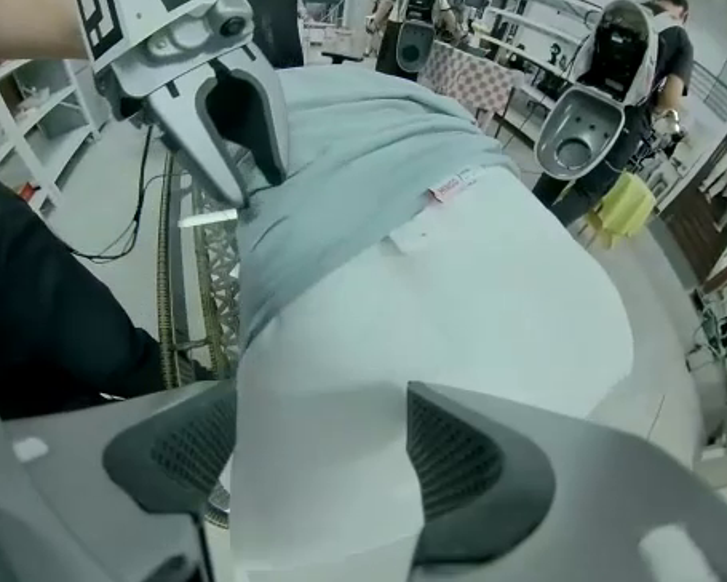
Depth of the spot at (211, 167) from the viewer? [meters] 0.120 meters
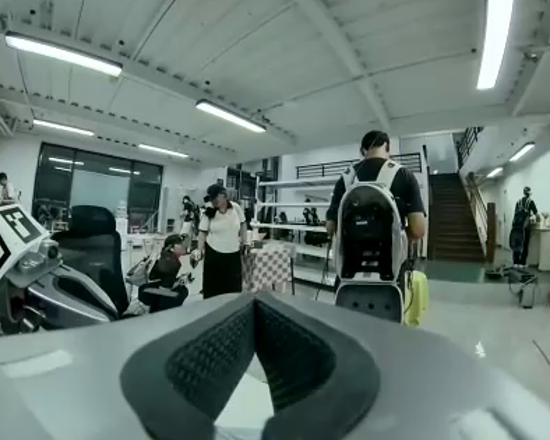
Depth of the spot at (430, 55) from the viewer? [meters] 1.547 meters
